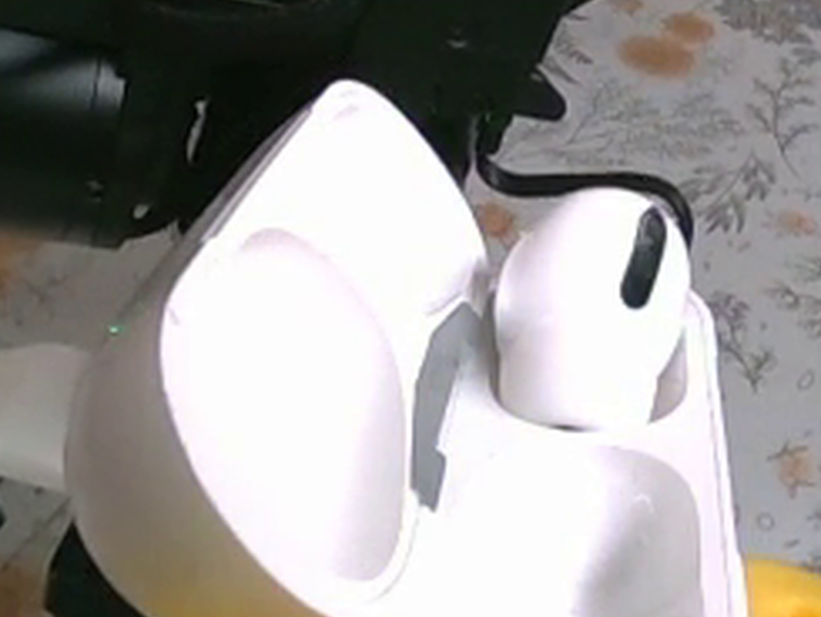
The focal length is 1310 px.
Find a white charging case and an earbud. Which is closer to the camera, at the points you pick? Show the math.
White charging case: at (299, 467), depth: about 7.2 cm
Earbud: at (598, 283), depth: about 9.9 cm
Comparison: 7.2 < 9.9
Answer: white charging case
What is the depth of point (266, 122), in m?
0.243
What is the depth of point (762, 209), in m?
0.583
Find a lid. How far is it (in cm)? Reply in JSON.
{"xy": [323, 273], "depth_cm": 8.7}
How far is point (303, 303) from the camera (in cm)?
8.2
